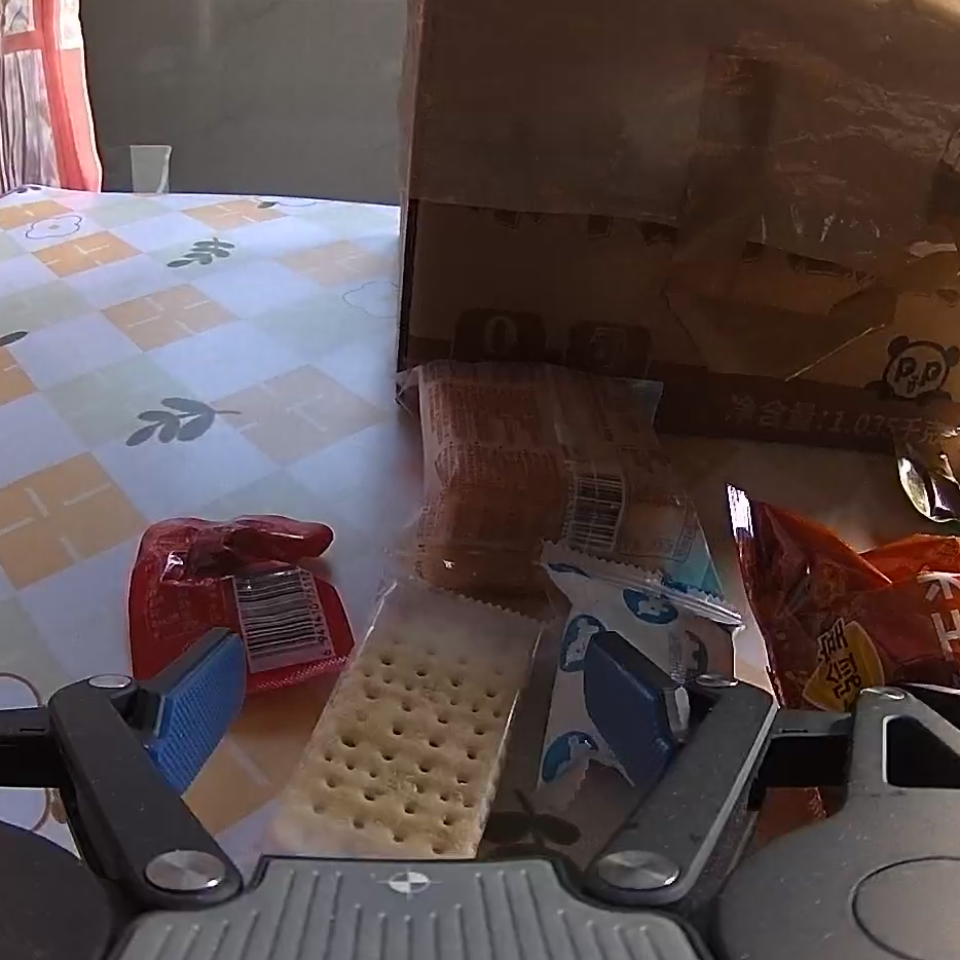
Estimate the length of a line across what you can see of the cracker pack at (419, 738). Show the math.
Real size ≈ 4.7 cm
Endpoints: (326, 706), (501, 766)
Size in the image = sqrt((501 - 326)^2 + (766 - 706)^2) = 185 px
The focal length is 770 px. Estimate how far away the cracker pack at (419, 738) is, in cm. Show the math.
Distance from the camera = focal length * real size / size in the image = 770 * 4.7 / 185 = 19.6 cm
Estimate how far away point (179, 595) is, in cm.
22.3
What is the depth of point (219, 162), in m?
1.417
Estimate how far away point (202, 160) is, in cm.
140.9
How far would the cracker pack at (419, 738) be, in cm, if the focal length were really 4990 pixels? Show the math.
Distance from the camera = focal length * real size / size in the image = 4990 * 4.7 / 185 = 126.8 cm
